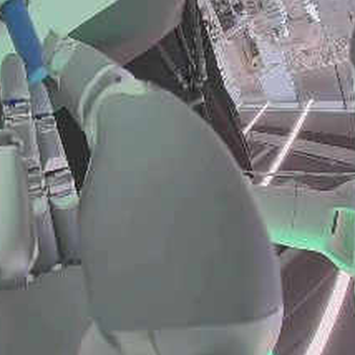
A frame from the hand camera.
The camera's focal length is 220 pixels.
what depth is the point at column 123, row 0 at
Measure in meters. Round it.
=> around 0.21 m
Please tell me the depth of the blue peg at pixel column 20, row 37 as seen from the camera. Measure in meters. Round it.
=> around 0.09 m
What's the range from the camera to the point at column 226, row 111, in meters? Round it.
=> around 1.67 m
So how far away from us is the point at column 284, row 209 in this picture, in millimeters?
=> around 411 mm
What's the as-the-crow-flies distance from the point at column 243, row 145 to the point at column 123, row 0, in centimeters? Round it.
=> around 165 cm
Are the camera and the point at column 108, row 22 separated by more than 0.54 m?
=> no
